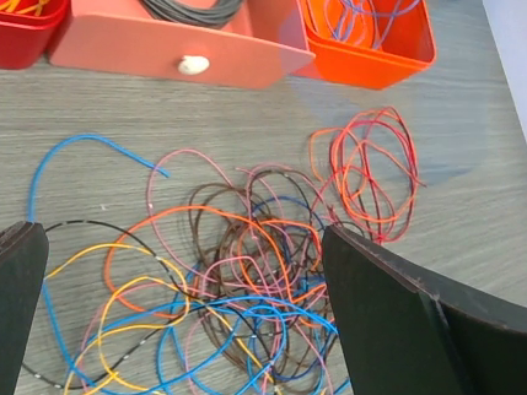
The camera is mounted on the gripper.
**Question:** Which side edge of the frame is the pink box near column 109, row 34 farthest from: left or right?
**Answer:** right

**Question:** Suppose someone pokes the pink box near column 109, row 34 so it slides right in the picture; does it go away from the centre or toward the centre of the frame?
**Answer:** toward the centre

